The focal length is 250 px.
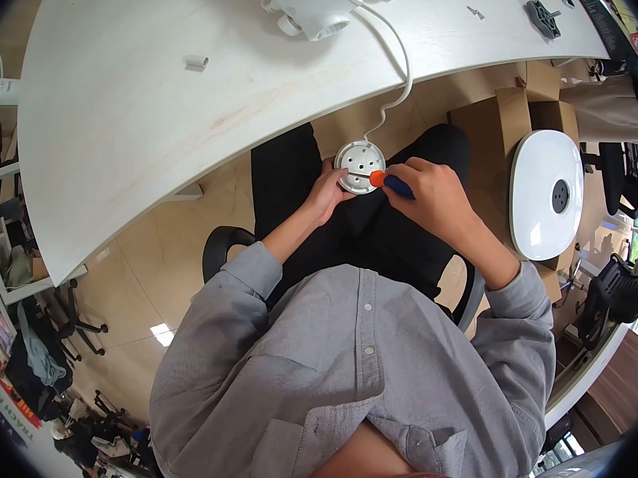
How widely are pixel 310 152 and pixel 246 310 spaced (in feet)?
1.116

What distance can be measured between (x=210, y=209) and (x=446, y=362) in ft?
3.202

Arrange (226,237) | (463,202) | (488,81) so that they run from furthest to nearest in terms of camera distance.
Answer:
1. (488,81)
2. (226,237)
3. (463,202)

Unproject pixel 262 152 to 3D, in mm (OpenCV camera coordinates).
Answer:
(-114, -173, 463)

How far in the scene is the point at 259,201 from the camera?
0.497m

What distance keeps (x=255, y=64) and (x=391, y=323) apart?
35.6cm

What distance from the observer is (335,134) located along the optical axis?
2.879 ft

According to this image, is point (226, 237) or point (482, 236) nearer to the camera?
point (482, 236)

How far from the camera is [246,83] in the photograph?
0.179 metres

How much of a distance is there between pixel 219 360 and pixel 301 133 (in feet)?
1.424

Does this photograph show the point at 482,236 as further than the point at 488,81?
No

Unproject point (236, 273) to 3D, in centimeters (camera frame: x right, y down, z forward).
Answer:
(-13.5, 5.8, 38.5)

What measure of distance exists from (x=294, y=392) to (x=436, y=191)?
275 mm

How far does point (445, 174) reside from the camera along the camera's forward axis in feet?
0.860

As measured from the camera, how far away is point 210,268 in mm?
432

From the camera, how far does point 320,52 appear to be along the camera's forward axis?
0.572ft

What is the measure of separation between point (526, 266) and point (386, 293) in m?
0.236

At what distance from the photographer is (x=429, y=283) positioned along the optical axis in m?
0.518

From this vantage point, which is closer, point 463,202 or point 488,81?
point 463,202

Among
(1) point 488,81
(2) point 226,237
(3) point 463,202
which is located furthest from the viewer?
(1) point 488,81

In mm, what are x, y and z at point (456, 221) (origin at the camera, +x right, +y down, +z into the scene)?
(169, -19, 268)

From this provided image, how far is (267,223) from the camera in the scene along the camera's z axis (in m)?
0.509

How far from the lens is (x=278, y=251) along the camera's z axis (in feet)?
1.385
